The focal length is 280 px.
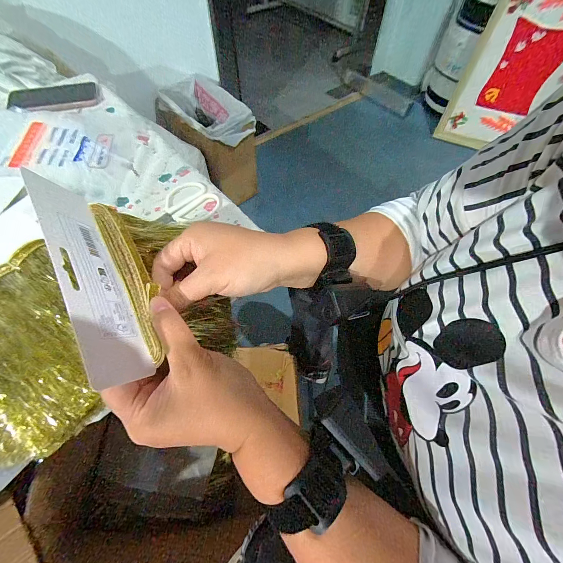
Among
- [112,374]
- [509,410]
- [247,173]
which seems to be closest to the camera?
[112,374]

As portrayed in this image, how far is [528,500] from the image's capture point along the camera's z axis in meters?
0.16

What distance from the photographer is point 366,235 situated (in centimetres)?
29.4

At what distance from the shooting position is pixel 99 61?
1135 millimetres

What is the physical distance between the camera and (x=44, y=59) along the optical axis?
77.0cm

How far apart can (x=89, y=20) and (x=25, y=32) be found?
240mm

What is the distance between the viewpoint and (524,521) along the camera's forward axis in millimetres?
160

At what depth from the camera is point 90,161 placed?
1.469 feet

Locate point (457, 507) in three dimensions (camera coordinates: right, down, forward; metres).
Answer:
(0.129, 0.165, 0.203)

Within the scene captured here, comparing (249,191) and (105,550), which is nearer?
(105,550)

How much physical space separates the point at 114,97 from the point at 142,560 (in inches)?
37.17

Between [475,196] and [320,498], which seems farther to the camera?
[475,196]

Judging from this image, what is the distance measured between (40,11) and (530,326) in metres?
1.62

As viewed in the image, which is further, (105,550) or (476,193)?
(105,550)

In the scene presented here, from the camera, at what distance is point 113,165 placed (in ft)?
1.49

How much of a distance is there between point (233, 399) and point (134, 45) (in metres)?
1.52

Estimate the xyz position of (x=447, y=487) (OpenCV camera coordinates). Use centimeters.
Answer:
(12.8, 15.9, 21.3)

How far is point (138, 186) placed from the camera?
0.44 metres

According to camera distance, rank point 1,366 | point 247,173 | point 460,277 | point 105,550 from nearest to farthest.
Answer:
point 460,277 → point 1,366 → point 105,550 → point 247,173

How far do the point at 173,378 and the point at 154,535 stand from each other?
0.67m

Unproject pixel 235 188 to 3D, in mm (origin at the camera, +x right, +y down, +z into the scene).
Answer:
(-228, -457, 1359)

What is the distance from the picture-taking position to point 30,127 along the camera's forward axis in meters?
0.47

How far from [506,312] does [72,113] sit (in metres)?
0.72
